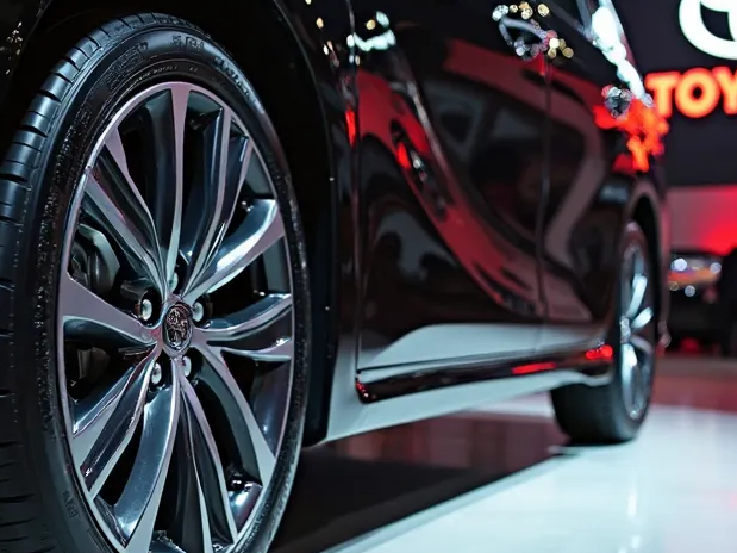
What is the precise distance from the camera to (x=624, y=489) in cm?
286

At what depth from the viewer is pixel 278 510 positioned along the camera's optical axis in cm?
164

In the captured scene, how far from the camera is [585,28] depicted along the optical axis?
3425 mm

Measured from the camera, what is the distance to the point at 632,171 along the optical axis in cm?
340

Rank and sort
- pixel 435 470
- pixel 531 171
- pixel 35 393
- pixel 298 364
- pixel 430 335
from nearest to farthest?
pixel 35 393 < pixel 298 364 < pixel 430 335 < pixel 531 171 < pixel 435 470

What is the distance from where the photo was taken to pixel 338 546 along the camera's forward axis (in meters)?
2.12

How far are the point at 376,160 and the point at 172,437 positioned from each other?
2.09ft

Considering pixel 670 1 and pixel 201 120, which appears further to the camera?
pixel 670 1

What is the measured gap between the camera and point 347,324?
1774 mm

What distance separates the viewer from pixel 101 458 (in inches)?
52.1

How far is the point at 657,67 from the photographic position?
12.6 m

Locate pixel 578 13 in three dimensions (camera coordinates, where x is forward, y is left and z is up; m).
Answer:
(3.45, -0.62, 0.78)

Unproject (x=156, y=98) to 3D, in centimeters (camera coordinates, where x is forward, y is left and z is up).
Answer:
(142, 27, 22)

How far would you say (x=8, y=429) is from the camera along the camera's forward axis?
1.16 meters

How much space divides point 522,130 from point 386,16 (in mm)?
637

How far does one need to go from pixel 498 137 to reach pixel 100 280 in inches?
44.1

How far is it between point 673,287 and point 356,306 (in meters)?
10.3

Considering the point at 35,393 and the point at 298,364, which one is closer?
the point at 35,393

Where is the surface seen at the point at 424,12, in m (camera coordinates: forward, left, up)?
(2.05, -0.10, 0.47)

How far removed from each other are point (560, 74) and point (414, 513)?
1.09m

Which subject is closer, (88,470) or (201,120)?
(88,470)

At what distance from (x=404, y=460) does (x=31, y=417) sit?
7.21ft

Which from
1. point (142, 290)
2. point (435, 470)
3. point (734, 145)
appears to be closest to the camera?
point (142, 290)
